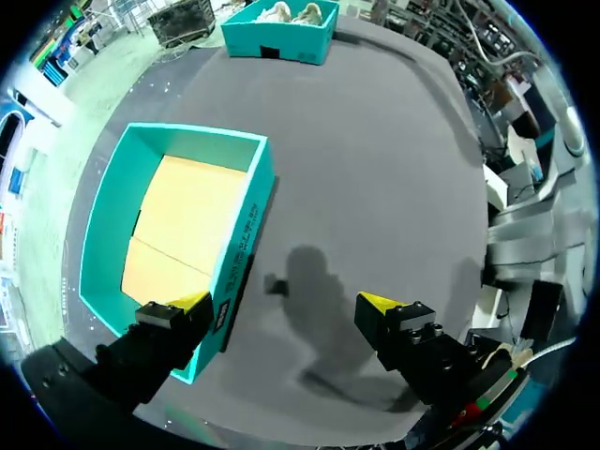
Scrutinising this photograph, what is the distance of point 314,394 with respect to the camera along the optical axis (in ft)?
1.018

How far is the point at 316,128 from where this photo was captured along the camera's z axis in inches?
15.84

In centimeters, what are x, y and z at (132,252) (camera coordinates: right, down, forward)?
(-36.8, 6.5, 34.1)

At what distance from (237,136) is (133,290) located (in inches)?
16.08

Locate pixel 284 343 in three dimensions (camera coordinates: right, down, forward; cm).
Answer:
(-1.7, 22.8, 33.1)

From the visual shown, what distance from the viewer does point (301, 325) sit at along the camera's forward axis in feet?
1.106

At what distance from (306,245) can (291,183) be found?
0.122 m

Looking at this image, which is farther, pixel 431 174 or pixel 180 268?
pixel 431 174

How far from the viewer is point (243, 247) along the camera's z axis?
11.49 inches

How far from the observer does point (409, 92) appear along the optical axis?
44.1 centimetres

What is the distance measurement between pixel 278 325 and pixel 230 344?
0.110 metres

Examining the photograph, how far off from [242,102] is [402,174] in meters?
0.419

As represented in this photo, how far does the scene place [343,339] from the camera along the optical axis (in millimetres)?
333

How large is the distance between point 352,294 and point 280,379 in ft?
0.766

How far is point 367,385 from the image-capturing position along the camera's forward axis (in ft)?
1.025

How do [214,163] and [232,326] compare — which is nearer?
[232,326]

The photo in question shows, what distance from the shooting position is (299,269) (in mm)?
354

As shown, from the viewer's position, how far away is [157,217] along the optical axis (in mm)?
356

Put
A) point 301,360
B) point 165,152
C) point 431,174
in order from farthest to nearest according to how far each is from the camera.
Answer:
point 431,174, point 165,152, point 301,360

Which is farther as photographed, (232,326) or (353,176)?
(353,176)

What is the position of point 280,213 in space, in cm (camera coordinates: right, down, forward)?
(-2.3, -2.1, 37.0)

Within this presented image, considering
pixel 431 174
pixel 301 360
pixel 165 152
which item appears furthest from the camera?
pixel 431 174

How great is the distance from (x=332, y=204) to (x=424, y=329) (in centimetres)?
32.3
